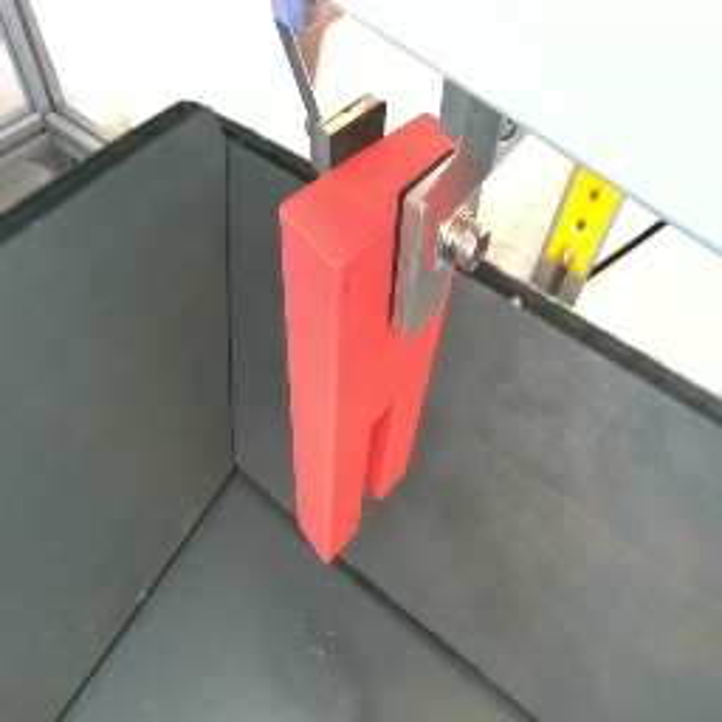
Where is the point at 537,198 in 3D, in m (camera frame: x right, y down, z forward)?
(0.160, -0.107, 0.380)

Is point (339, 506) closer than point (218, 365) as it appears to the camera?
Yes

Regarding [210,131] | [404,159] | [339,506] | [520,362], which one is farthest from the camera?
[210,131]

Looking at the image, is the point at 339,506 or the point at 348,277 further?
the point at 339,506

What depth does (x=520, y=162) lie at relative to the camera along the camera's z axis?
37.4 cm

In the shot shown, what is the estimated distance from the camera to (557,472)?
1.036 feet

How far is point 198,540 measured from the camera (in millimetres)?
373

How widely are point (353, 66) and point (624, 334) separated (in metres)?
0.31

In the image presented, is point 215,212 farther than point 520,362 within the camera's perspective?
Yes

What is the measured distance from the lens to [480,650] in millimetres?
330

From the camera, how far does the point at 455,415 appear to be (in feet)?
1.11

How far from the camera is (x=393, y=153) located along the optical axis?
14.5 cm

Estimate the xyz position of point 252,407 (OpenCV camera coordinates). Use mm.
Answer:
(-89, 29, 394)

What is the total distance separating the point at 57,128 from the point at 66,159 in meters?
0.04

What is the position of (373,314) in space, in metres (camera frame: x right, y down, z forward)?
(0.007, -0.012, 0.142)

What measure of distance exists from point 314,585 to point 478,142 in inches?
12.54

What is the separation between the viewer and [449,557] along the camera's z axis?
338 mm

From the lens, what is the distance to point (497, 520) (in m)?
0.33

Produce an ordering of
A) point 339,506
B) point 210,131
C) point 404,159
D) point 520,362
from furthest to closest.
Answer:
point 210,131
point 520,362
point 339,506
point 404,159

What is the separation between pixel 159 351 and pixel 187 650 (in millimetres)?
175

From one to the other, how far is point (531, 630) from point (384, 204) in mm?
288

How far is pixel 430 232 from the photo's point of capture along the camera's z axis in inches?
4.74
